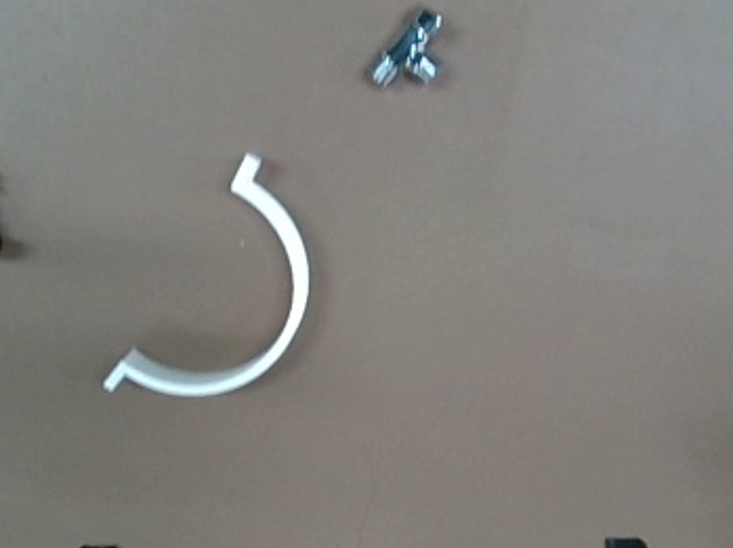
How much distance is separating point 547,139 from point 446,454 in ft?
0.797

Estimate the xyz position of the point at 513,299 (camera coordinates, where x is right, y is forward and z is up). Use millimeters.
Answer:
(107, 584, -18)

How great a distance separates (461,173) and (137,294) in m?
0.248

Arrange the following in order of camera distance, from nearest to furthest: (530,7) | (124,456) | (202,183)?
(530,7) < (202,183) < (124,456)

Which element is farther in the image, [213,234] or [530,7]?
[213,234]

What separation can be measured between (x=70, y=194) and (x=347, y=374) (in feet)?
0.772

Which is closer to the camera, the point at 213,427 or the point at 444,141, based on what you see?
the point at 444,141

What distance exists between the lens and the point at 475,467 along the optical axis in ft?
2.000

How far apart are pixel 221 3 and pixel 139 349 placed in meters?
0.253

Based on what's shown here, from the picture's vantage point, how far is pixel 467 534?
0.620 meters

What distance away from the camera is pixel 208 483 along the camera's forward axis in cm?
62.3

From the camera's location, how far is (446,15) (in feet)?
1.799

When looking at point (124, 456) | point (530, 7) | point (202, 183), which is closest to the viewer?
point (530, 7)

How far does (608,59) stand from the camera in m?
0.548

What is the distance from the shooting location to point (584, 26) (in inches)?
21.45

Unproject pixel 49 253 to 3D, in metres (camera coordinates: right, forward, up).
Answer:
(-0.226, 0.596, 0.016)

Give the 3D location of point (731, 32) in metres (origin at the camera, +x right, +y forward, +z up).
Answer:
(0.252, 0.540, 0.167)

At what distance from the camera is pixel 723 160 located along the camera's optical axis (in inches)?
21.91

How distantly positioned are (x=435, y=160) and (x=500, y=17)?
4.21 inches

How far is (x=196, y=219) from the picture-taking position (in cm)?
58.5

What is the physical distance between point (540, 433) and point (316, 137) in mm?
272

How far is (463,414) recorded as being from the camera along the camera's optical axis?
0.602m
